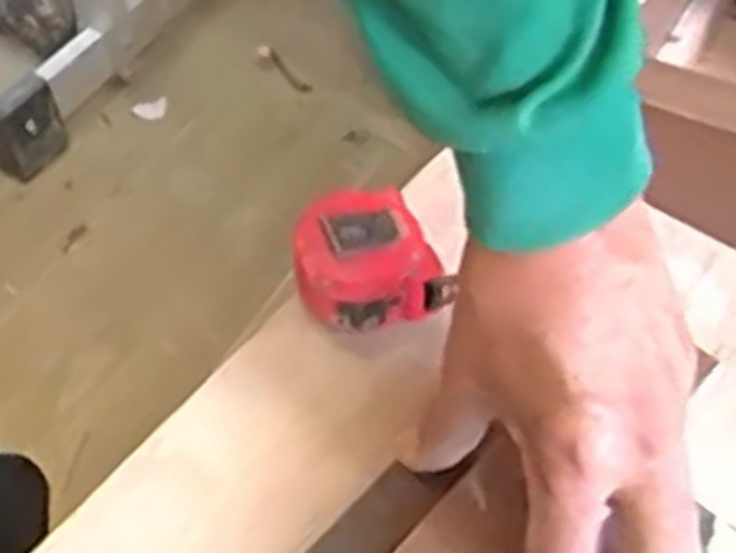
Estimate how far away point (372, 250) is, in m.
0.51
